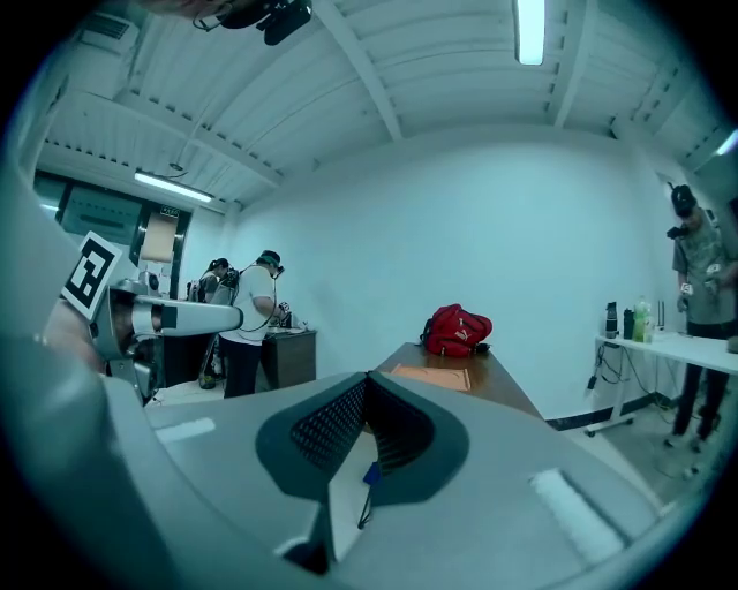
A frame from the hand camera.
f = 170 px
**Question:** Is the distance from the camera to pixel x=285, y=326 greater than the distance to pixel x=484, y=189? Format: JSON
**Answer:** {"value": true}

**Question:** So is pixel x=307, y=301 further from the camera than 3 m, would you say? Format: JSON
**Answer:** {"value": false}

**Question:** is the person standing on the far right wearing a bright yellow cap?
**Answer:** no, the headwear is black

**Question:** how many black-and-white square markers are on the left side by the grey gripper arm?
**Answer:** There is one marker there.

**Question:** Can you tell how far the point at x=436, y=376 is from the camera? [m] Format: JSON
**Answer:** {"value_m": 0.51}

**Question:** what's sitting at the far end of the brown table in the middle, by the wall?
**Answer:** a red backpack

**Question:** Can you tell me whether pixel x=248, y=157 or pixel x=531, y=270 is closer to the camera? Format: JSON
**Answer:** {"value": "pixel x=531, y=270"}

